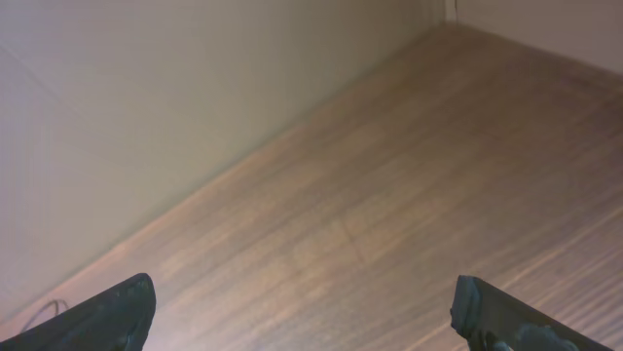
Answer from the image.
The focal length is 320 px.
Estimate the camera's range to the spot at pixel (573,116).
approx. 0.474m
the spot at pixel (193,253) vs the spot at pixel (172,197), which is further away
the spot at pixel (172,197)
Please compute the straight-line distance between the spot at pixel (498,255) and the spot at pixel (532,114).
approx. 0.254m
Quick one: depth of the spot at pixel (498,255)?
approx. 0.401m
